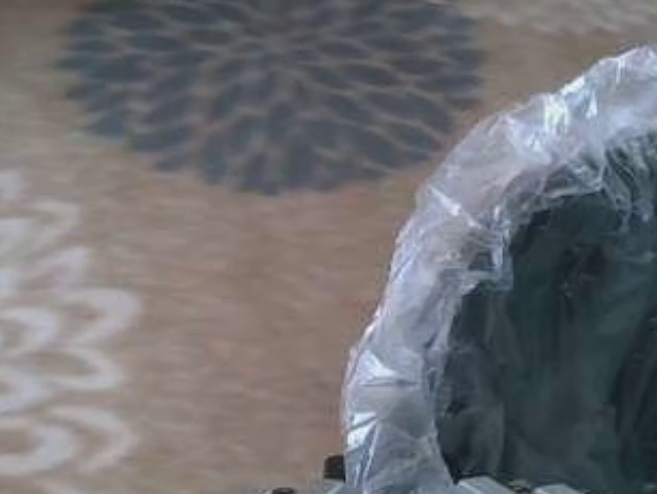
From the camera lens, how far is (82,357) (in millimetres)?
538

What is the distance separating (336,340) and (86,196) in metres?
0.220

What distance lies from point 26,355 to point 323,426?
0.193 metres

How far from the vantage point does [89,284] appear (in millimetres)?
576

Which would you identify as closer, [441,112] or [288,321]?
[288,321]

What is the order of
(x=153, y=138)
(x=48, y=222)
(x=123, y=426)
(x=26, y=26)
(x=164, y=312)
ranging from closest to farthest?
(x=123, y=426), (x=164, y=312), (x=48, y=222), (x=153, y=138), (x=26, y=26)

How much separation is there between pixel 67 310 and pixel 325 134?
0.827 ft

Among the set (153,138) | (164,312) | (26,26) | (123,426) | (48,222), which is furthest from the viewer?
(26,26)

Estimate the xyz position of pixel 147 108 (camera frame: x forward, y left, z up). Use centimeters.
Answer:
(70.0, 14.8, 11.3)

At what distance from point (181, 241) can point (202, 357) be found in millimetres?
101

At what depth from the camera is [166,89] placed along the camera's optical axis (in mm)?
718

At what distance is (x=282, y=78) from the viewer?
2.419 feet

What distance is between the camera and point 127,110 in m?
0.696

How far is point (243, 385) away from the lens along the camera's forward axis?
1.746 feet

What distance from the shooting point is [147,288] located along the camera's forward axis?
1.893 feet

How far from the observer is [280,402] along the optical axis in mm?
525

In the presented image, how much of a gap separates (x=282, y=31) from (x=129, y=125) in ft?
0.598

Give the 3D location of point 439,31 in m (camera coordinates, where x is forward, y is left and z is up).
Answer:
(0.799, -0.104, 0.202)

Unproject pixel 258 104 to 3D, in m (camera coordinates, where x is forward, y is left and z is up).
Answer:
(0.713, 0.058, 0.119)

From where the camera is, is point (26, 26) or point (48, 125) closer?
point (48, 125)

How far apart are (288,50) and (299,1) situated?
0.079m

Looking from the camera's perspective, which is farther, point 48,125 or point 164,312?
point 48,125

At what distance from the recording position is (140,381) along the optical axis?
52.9cm
